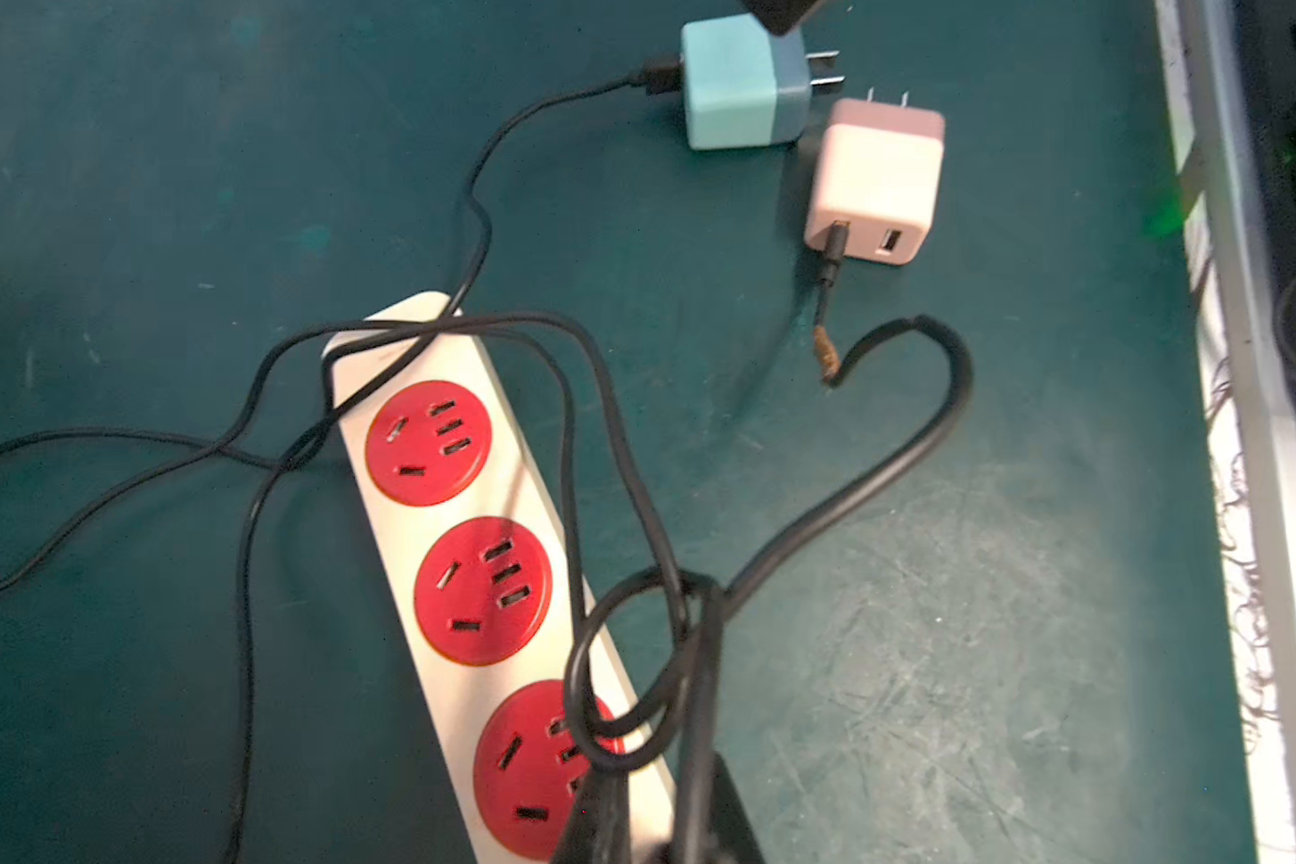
Prompt: Let's figure out how wide the pink adapter near (879, 181) is. Reply in plain English.
Response: About 4 cm across.

Prompt: Based on this photo, what's the distance between the power strip near (482, 591) and the blue adapter near (736, 87)? Reply in plain English.
Response: Around 18 cm, point to point.

Prompt: Which is closer to the camera if you compare the power strip and the pink adapter near (879, 181)? Reply in plain English.
Response: It's the power strip.

